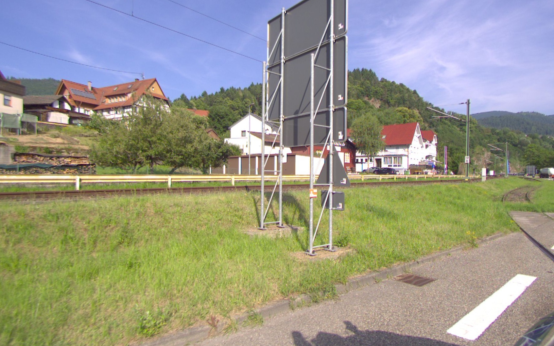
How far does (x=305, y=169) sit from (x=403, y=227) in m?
29.2

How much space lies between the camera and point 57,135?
3672 cm

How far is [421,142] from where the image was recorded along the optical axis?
255 feet

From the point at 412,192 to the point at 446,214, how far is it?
4.11 m

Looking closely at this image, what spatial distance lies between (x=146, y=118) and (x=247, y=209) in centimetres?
1890

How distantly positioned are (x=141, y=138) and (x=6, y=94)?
3076cm

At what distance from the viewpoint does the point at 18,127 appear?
33.0m

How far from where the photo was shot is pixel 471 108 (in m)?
30.5

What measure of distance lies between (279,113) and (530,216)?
11877 mm

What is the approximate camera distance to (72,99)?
6278 centimetres

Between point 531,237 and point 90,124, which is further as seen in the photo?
point 90,124

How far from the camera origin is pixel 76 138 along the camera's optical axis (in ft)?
123

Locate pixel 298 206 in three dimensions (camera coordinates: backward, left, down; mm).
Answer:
(-8443, -562, 839)

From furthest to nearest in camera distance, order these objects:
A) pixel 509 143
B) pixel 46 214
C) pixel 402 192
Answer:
pixel 509 143 > pixel 402 192 > pixel 46 214

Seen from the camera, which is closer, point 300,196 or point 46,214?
point 46,214

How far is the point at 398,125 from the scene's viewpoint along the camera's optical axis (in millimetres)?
76552

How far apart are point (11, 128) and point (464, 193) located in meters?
42.0

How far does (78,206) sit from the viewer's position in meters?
5.45

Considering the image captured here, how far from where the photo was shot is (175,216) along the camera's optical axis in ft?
20.1

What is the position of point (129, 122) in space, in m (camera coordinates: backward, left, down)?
(-24.41, 11.15, -3.72)

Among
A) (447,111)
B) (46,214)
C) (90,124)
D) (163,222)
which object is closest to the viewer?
(46,214)

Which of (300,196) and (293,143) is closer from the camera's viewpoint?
(293,143)

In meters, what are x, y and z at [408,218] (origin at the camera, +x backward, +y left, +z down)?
(-8.89, -3.59, 1.20)
